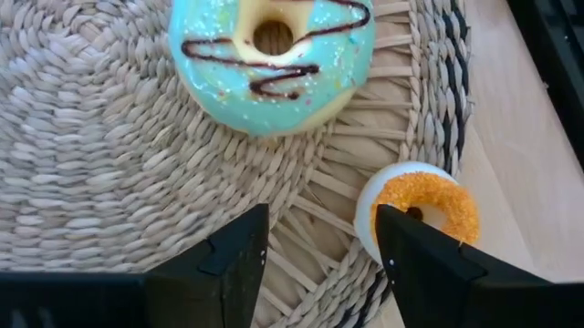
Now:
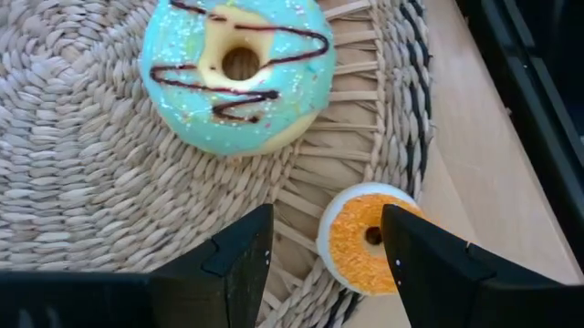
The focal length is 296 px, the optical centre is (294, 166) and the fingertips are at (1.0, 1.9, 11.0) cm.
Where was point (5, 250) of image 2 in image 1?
[36, 236]
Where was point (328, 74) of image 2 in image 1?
[369, 46]
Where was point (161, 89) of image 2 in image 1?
[195, 65]
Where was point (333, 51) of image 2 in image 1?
[373, 22]
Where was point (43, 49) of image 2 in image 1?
[60, 27]
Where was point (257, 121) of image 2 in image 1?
[297, 98]
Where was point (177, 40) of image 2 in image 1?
[210, 11]
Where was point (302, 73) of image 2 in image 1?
[343, 45]
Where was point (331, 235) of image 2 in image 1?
[373, 216]
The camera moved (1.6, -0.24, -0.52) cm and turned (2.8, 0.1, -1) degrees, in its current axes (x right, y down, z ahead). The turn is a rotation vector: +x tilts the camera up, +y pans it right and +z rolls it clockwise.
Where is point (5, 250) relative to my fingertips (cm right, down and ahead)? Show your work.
Same point in image 1: (36, 236)
Lens distortion: small
Without the rotation = (36, 236) rotated by (-2.8, -0.1, 1) degrees = (31, 247)
Disparity in x = 31 - 5 = 26 px
Pixels from centre = 31 - 294 = -263 px
Depth = (focal length · move right - pixels from centre · move ahead) / disparity = (296 · 1.6 - (-263) · (-0.52)) / 26 = (473.6 - 136.76) / 26 = 336.84 / 26 = 13.0 cm
Right of the camera = (x - centre x) · depth / focal length = (5 - 294) · 13.0 / 296 = -12.7 cm
Down from the camera = (y - centre y) · depth / focal length = (250 - 166) · 13.0 / 296 = 3.7 cm
From the fingertips = (right, down, depth) - fingertips = (-12.7, 3.7, 13.0) - (1.0, 1.9, 11.0) = (-13.7, 1.8, 2.0) cm
Between the fingers? no
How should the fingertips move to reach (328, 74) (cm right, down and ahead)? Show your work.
Same point in image 1: (369, 46)
Lens distortion: small
Without the rotation = (369, 46) rotated by (-2.8, -0.1, 1) degrees = (369, 64)
Disparity in x = 369 - 328 = 41 px
Pixels from centre = 369 - 294 = 75 px
Depth = (focal length · move right - pixels from centre · move ahead) / disparity = (296 · 1.6 - 75 · (-0.52)) / 41 = (473.6 - (-39)) / 41 = 512.6 / 41 = 12.5 cm
Right of the camera = (x - centre x) · depth / focal length = (328 - 294) · 12.5 / 296 = 1.4 cm
Down from the camera = (y - centre y) · depth / focal length = (74 - 166) · 12.5 / 296 = -3.9 cm
From the fingertips = (right, down, depth) - fingertips = (1.4, -3.9, 12.5) - (1.0, 1.9, 11.0) = (0.4, -5.8, 1.5) cm
Between the fingers? no
